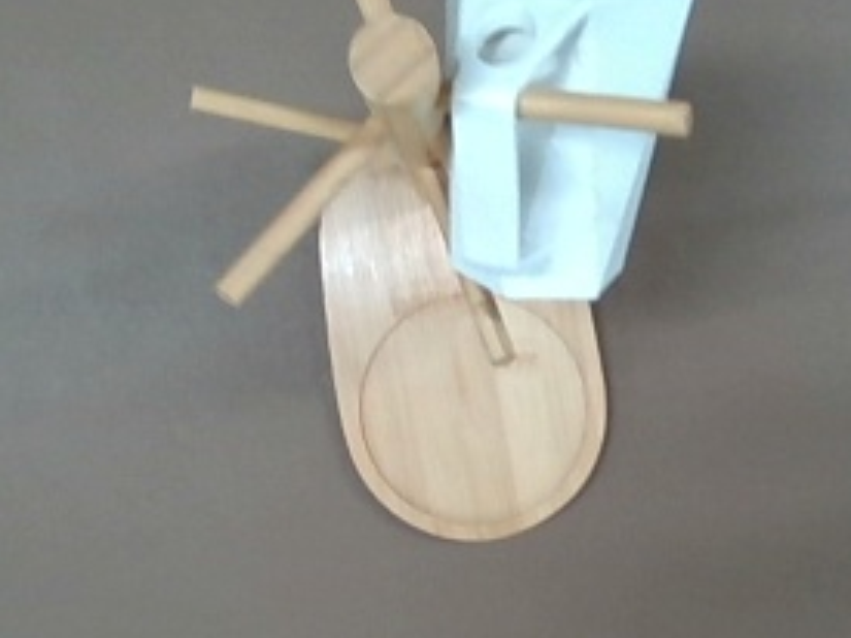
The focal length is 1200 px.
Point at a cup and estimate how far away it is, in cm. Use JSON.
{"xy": [567, 184], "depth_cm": 39.0}
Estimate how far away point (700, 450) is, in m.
0.636
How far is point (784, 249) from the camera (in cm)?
62.7
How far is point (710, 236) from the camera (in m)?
0.626
